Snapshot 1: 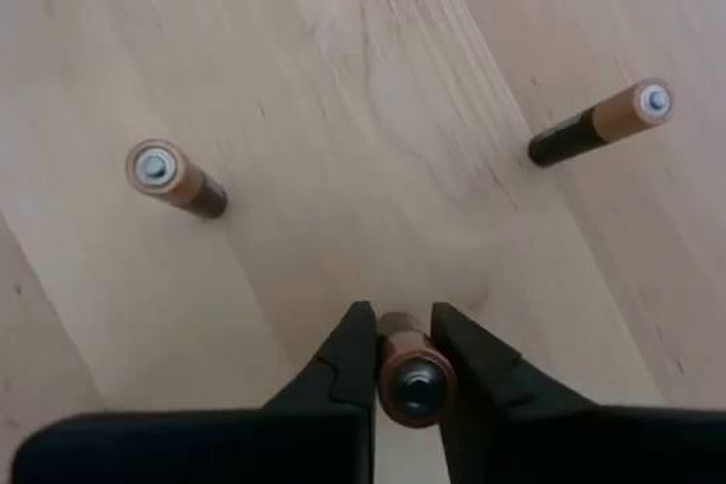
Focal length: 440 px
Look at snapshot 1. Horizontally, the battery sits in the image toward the right.
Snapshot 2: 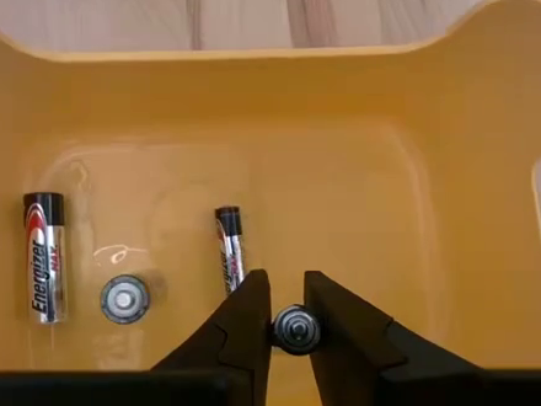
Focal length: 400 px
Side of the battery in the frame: left.
